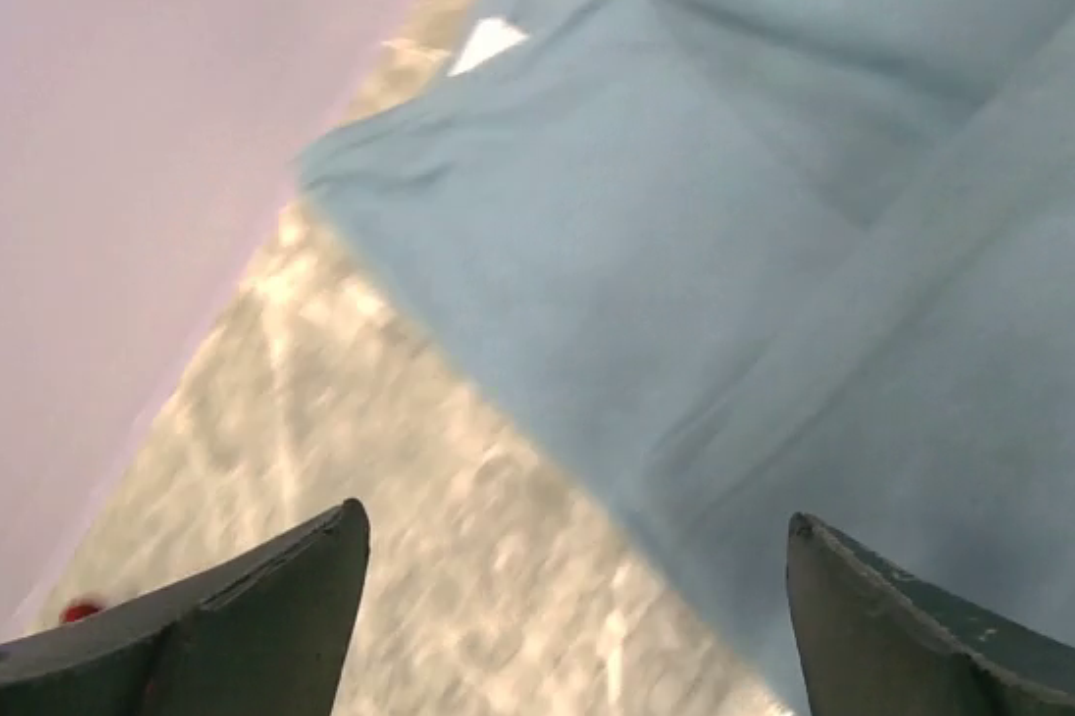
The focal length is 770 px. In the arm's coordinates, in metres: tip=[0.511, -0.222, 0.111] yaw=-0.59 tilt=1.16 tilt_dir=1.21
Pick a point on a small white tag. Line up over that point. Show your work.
Small white tag: at (493, 36)
Going straight down, the gripper lands at: (724, 558)
Gap right in the picture ≈ -0.083 m
Gap up in the picture ≈ 0.197 m
Picture right, in the arm's axes = (cos(yaw), sin(yaw)) = (cos(-0.59), sin(-0.59)) = (0.831, -0.556)
Picture up, in the arm's axes = (-sin(yaw), cos(yaw)) = (0.556, 0.831)
Move = gap right * picture right + gap up * picture up = -0.083 * (0.831, -0.556) + 0.197 * (0.556, 0.831) = (0.041, 0.210) m
Target = tip + move = (0.511, -0.222) + (0.041, 0.210) = (0.552, -0.012) m
Length of the move = sqrt(0.041^2 + 0.210^2) = 0.214 m
Lined up before moving (within 0.02 m)? 0.214 >= 0.02, so no
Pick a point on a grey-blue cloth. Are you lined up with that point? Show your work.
Grey-blue cloth: at (858, 246)
Going straight down, the gripper lands at: (724, 558)
Gap right in the picture ≈ 0.044 m
Gap up in the picture ≈ 0.087 m
Picture right, in the arm's axes = (cos(yaw), sin(yaw)) = (cos(-0.59), sin(-0.59)) = (0.831, -0.556)
Picture up, in the arm's axes = (-sin(yaw), cos(yaw)) = (0.556, 0.831)
Move = gap right * picture right + gap up * picture up = 0.044 * (0.831, -0.556) + 0.087 * (0.556, 0.831) = (0.085, 0.048) m
Target = tip + move = (0.511, -0.222) + (0.085, 0.048) = (0.596, -0.174) m
Length of the move = sqrt(0.085^2 + 0.048^2) = 0.098 m
Lined up (within 0.02 m)? 0.098 >= 0.02, so no
